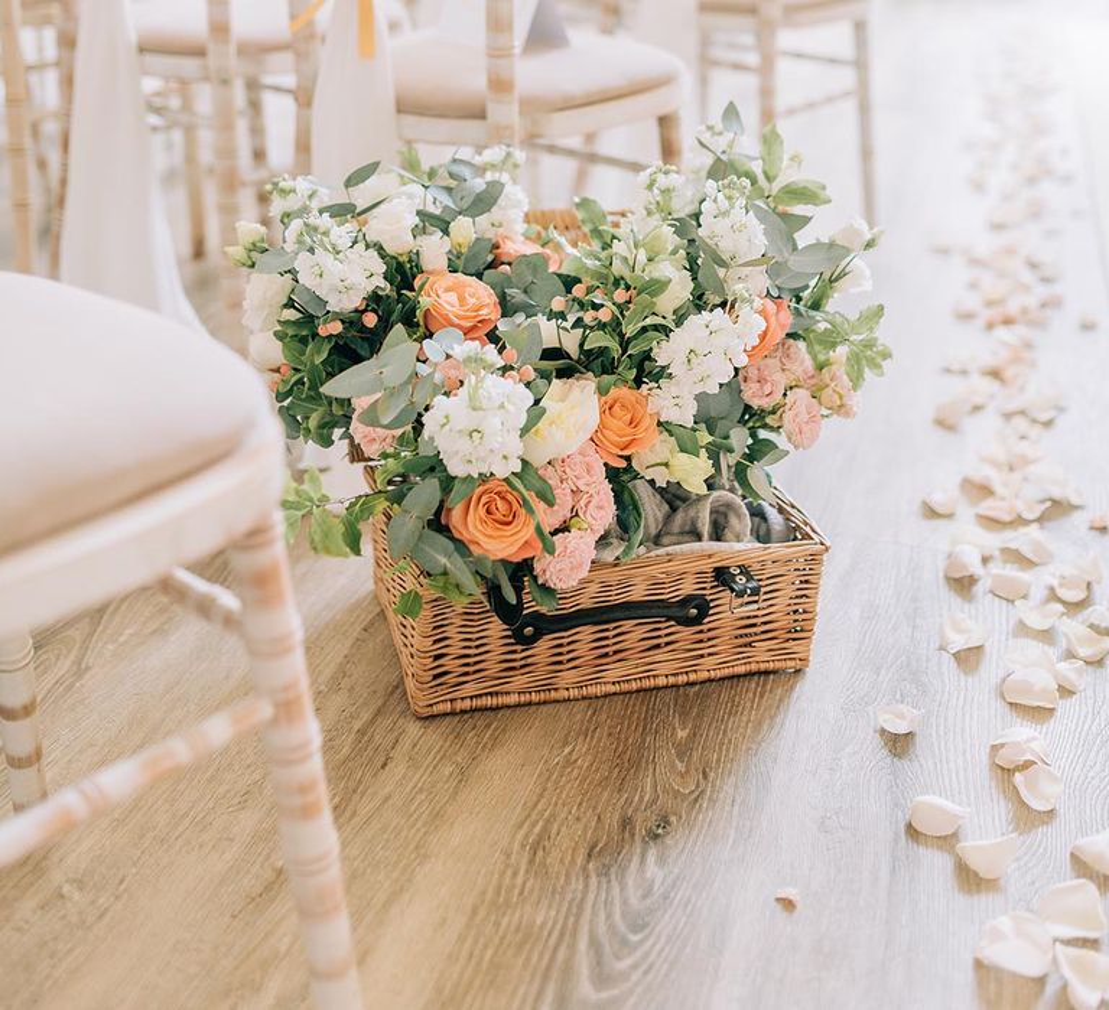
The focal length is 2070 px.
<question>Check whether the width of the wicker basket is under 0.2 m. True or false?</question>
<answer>False.</answer>
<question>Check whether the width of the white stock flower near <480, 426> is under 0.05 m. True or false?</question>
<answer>False.</answer>
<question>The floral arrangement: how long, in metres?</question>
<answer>~0.60 m.</answer>
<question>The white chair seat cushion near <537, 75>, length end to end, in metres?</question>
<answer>~0.36 m.</answer>
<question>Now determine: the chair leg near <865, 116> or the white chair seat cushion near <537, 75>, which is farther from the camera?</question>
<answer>The chair leg.</answer>
